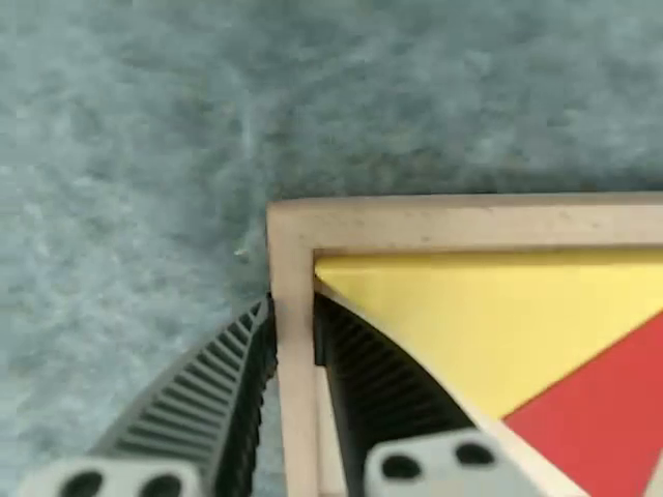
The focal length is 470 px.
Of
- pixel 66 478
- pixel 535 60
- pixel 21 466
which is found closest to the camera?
pixel 66 478

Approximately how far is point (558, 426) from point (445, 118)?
10.2 centimetres

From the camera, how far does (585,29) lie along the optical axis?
92mm

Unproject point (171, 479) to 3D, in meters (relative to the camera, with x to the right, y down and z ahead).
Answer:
(-0.024, 0.034, 0.070)

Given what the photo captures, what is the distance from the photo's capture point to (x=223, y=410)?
8.6 cm

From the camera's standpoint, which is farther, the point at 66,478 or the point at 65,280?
the point at 65,280

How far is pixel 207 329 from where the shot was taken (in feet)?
0.411

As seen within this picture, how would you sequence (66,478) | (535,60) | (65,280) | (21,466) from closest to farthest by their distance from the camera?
(66,478), (535,60), (65,280), (21,466)

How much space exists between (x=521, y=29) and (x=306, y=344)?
8.8 centimetres

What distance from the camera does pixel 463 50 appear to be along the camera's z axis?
0.306ft

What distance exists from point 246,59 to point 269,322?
59mm

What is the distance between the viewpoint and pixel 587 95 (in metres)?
0.099

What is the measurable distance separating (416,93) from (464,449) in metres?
0.068

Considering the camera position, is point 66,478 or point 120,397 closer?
point 66,478

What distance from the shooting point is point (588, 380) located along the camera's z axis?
0.134 metres

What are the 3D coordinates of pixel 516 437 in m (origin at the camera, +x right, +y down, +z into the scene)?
(0.056, 0.058, 0.143)

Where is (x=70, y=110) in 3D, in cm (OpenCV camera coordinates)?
(-5.4, -2.8, 9.6)

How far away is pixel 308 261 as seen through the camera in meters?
0.114

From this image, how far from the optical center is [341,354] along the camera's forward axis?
0.352 ft

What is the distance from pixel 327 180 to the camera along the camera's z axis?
10.6cm

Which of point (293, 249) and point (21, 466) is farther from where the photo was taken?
point (21, 466)

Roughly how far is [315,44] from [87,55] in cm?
4.5

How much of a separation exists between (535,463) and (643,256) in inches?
2.91
